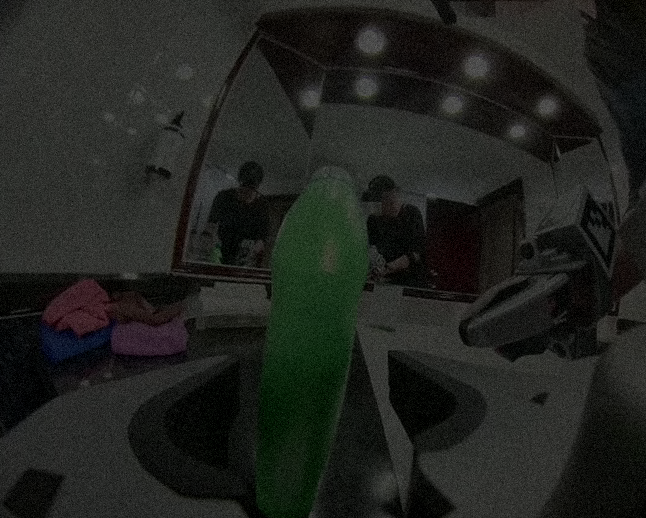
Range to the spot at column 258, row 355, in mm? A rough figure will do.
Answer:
285 mm
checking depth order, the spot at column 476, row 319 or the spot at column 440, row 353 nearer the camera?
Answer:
the spot at column 476, row 319
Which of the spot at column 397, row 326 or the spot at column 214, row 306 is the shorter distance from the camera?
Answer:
the spot at column 214, row 306
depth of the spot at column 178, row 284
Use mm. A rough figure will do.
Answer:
421 mm
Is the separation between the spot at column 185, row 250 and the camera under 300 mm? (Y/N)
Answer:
N
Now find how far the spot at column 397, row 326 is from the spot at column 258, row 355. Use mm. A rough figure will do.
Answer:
470 mm
